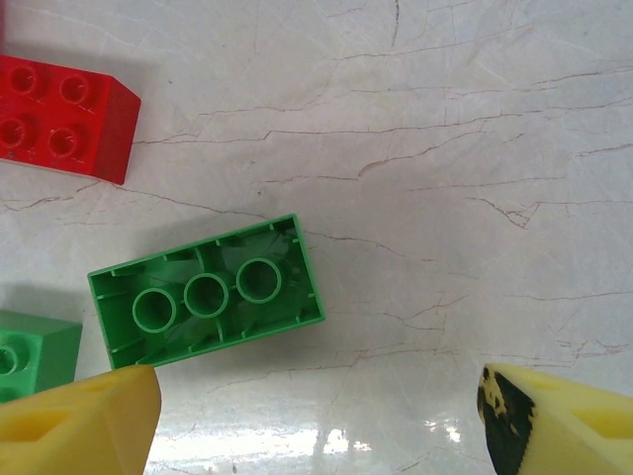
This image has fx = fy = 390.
to line up with the gripper, the green brick seen at <235, 287> should go in the frame to the right.
The way the green brick seen at <235, 287> must go, vertically in the frame, to land at the red lego seen at <66, 119> is up.
direction to move the red lego seen at <66, 119> to reach the green brick seen at <235, 287>, left or right: right
